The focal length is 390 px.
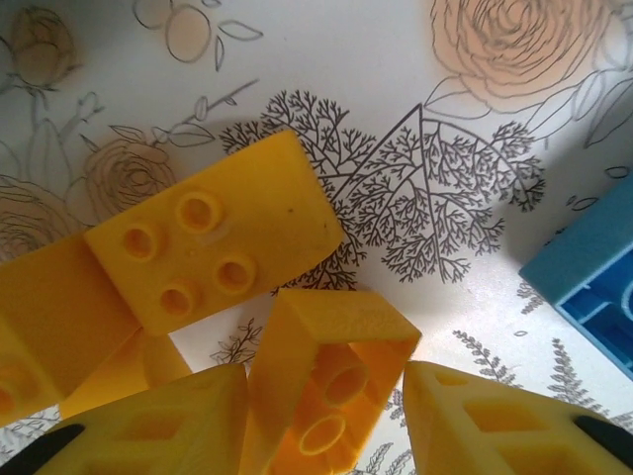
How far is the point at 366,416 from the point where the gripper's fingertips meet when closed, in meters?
0.01

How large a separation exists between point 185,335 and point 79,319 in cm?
3.4

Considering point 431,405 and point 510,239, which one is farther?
point 510,239

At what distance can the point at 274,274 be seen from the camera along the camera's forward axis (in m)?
0.09

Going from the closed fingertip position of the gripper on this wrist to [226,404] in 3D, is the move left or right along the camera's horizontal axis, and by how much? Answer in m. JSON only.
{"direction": "left", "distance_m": 0.020}

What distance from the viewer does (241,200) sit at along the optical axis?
3.38 inches

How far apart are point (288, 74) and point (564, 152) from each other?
0.234 feet

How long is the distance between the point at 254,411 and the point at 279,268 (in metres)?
0.03

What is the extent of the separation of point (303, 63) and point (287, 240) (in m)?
0.04

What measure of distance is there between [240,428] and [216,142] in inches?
2.78

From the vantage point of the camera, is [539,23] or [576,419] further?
[539,23]

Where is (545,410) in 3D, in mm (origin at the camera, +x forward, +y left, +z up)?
(66, -39, -30)

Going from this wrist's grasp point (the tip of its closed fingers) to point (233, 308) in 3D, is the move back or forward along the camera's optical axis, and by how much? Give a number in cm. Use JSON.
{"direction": "forward", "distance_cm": 2.1}

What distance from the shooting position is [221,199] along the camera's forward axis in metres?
0.09

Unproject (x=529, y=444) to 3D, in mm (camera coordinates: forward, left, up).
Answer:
(58, -32, -31)

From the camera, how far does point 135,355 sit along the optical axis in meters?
0.11

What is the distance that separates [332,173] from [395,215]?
2.0cm

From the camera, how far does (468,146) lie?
9.6cm

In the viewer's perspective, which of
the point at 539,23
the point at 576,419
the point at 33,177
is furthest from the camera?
the point at 33,177

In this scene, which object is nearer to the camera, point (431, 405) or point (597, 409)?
point (431, 405)

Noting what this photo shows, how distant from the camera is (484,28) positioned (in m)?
0.09

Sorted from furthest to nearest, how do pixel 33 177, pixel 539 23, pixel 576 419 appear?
pixel 33 177 → pixel 539 23 → pixel 576 419

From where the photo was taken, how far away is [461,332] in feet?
0.37

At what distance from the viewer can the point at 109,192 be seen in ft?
0.35

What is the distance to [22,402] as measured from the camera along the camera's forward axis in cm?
8.1

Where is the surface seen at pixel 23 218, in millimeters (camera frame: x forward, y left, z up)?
(112, 87, 6)

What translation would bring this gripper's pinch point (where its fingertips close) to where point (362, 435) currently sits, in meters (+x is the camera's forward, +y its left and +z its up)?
(0.003, -0.009, -0.016)
